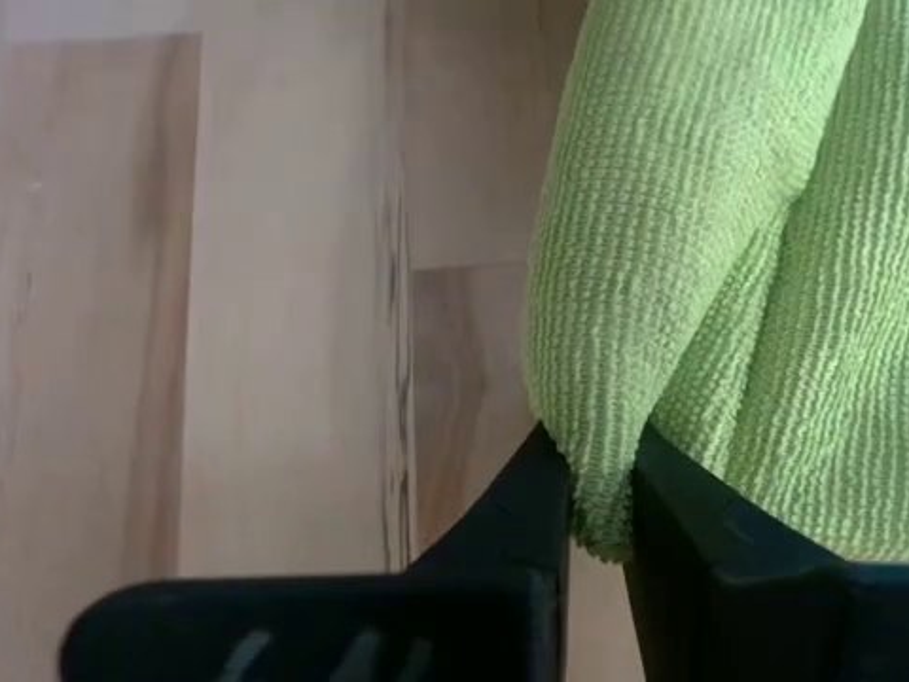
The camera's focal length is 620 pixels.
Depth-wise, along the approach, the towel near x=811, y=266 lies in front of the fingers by 2.2 cm.
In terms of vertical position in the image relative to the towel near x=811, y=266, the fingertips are further down.
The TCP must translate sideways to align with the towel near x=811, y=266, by 4.5 cm to the right.
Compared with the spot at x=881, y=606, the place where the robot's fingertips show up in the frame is higher.
